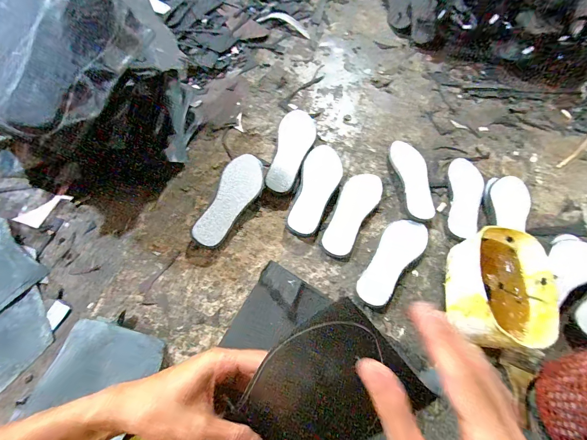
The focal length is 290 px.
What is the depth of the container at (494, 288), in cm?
54.3
